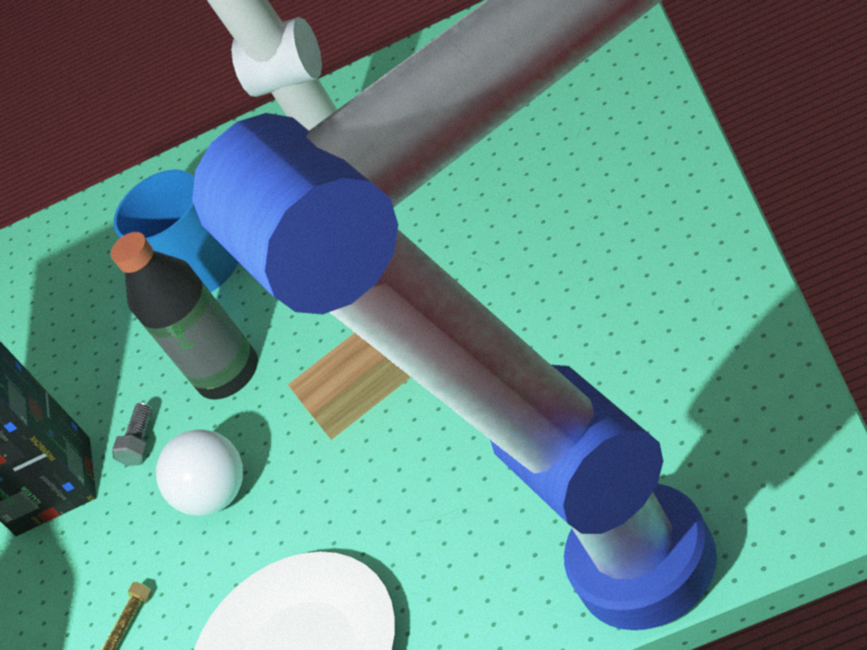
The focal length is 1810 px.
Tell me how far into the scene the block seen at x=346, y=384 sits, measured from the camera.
Roughly 1.39 metres from the viewpoint.
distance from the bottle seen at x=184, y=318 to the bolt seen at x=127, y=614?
Just about 0.23 metres.
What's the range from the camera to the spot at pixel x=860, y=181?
Its depth is about 2.20 metres.
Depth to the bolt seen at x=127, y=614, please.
About 1.37 metres from the camera.
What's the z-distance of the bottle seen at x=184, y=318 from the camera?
About 1.42 metres.
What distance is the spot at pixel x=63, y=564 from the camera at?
It's about 1.44 metres away.
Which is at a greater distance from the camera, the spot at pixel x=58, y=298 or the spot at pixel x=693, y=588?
The spot at pixel x=58, y=298 sits farther back.
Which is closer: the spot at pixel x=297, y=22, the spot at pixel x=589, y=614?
The spot at pixel x=589, y=614 sits closer.
